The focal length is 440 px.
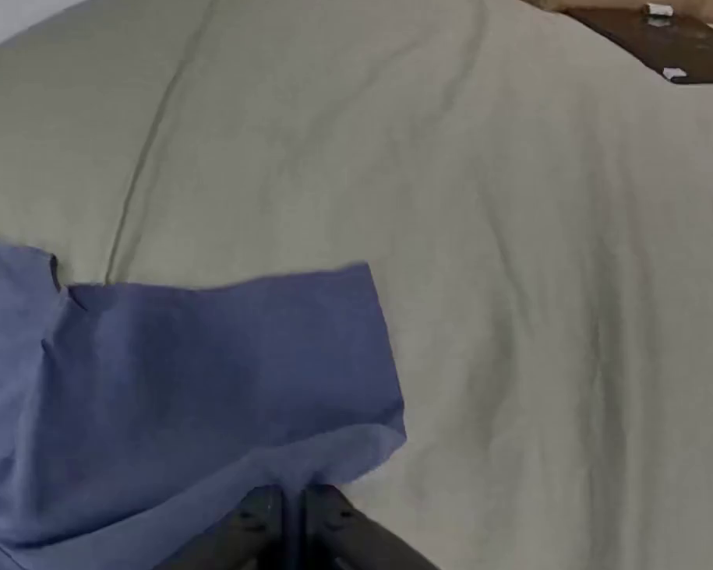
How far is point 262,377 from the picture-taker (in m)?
0.18

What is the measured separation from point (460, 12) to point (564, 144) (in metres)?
0.22

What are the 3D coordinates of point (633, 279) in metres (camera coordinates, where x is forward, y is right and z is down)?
(0.204, 0.145, -0.005)

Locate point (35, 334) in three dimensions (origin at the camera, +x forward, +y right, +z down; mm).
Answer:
(200, -177, 26)

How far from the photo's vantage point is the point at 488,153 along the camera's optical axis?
261 mm

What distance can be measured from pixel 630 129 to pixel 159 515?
365 mm

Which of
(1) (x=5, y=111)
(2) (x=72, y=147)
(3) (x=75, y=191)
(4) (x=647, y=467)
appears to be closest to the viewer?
(4) (x=647, y=467)

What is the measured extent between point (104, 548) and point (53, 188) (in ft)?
0.89

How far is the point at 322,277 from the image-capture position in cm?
21.3

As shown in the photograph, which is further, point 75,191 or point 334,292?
point 75,191

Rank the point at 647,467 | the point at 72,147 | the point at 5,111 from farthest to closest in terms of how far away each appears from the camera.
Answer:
the point at 5,111 → the point at 72,147 → the point at 647,467

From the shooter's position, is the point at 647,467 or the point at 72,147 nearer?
the point at 647,467

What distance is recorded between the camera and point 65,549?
0.13 metres

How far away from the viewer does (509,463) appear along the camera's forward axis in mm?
160

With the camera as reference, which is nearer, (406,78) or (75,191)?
(75,191)

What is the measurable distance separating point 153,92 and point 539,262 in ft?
1.12

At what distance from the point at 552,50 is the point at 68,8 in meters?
0.88

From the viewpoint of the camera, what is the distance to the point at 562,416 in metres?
0.17

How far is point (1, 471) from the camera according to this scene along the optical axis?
0.15 meters

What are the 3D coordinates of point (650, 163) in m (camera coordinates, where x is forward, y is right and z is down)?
(0.253, 0.200, -0.083)

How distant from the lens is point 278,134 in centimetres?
28.5

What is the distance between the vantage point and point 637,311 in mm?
193

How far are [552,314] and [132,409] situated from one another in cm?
19.3
